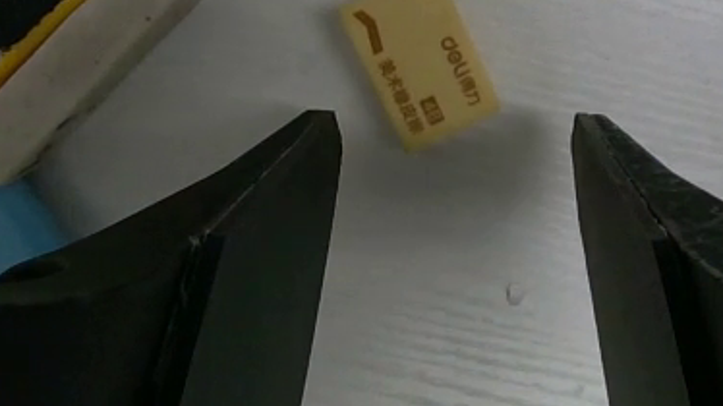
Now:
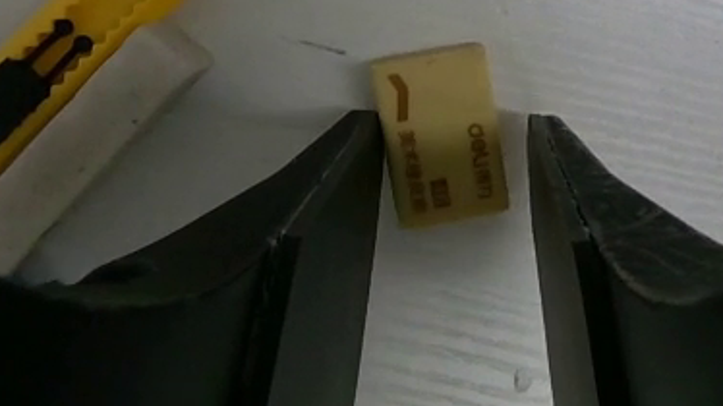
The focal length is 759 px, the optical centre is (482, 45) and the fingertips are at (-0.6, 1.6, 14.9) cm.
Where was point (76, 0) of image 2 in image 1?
out of view
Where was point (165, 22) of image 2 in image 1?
out of view
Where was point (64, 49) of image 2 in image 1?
out of view
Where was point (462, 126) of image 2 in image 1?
[438, 43]
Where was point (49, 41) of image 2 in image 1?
out of view
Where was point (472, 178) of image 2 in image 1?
[458, 89]
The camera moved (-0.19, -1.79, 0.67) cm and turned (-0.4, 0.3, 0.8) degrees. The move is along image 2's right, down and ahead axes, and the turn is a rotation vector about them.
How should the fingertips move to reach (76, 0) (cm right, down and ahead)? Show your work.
Same point in image 1: out of view, so can't triangulate
Depth by eye: about 13.4 cm
Right of the camera = (x - centre x) * depth / focal length = (76 - 482) * 13.4 / 759 = -7.2 cm
Down from the camera = (y - centre y) * depth / focal length = (0 - 45) * 13.4 / 759 = -0.8 cm
Offset = (right, down, depth) - fingertips = (-7.2, -0.8, 13.4) - (-0.6, 1.6, 14.9) = (-6.6, -2.4, -1.5) cm
If I closed now, would that point be between the fingertips? no
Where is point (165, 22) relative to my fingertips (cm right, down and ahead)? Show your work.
Same point in image 1: out of view, so can't triangulate
Depth by eye: about 14.1 cm
Right of the camera = (x - centre x) * depth / focal length = (165 - 482) * 14.1 / 759 = -5.9 cm
Down from the camera = (y - centre y) * depth / focal length = (22 - 45) * 14.1 / 759 = -0.4 cm
Offset = (right, down, depth) - fingertips = (-5.9, -0.4, 14.1) - (-0.6, 1.6, 14.9) = (-5.3, -2.0, -0.8) cm
If I closed now, would that point be between the fingertips? no
